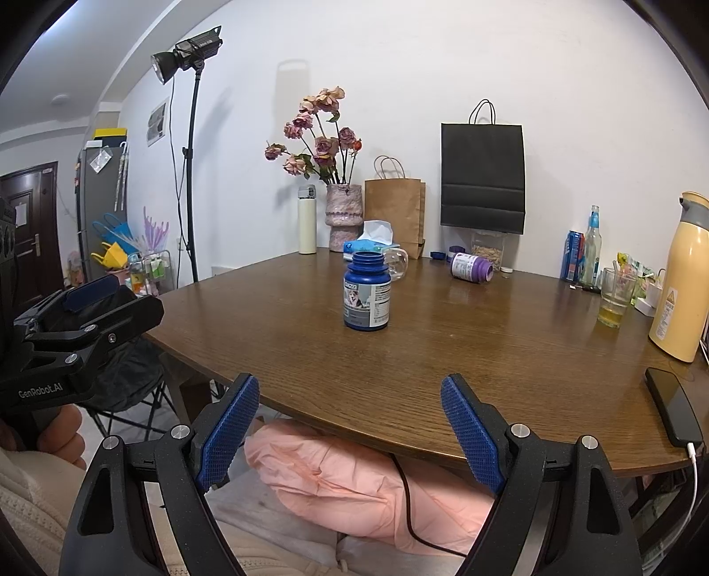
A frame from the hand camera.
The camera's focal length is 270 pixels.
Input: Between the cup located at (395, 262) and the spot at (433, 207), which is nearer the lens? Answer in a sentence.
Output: In the depth comparison of the spot at (433, 207) and the cup located at (395, 262), the closer one is the cup located at (395, 262).
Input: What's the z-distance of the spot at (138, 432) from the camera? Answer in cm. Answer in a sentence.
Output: From where the picture was taken, the spot at (138, 432) is about 88.1 cm away.
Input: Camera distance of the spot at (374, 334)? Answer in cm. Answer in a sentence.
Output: The range from the camera to the spot at (374, 334) is 35.3 cm.
